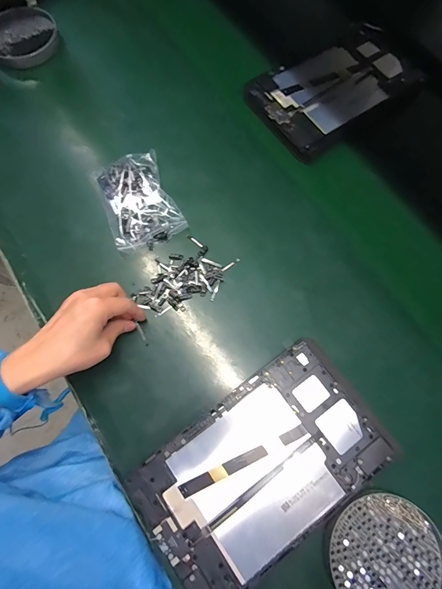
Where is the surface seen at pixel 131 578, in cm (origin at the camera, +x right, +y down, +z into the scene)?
(-8.2, 25.8, 30.4)

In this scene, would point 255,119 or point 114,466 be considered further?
point 255,119

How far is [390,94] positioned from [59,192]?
0.526m

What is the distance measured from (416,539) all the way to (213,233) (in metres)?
0.408

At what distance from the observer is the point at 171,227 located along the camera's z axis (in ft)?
1.471

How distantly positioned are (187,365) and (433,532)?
309 mm

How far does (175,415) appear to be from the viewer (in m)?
0.383

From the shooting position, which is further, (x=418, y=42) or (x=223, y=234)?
(x=418, y=42)

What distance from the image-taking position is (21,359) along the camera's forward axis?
12.79 inches

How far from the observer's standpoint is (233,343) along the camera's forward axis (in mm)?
408

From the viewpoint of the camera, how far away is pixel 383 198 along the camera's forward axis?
0.538m

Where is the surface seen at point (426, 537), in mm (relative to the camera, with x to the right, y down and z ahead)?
(209, 247, 339)

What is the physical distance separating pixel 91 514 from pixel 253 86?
0.578m

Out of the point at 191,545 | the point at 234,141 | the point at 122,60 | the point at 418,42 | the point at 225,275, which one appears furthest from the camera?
the point at 418,42

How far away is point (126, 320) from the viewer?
400mm

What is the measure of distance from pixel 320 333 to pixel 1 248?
434 millimetres

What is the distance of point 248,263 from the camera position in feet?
1.449

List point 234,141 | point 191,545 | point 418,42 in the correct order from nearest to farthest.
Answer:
1. point 191,545
2. point 234,141
3. point 418,42

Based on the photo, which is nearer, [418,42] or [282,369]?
[282,369]

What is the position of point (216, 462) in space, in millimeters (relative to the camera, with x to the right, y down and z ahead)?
(-5, 173, 344)

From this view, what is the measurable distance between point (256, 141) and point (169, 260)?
0.221 metres

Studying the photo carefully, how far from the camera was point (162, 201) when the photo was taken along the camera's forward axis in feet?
1.520

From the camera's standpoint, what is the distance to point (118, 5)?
0.588 metres
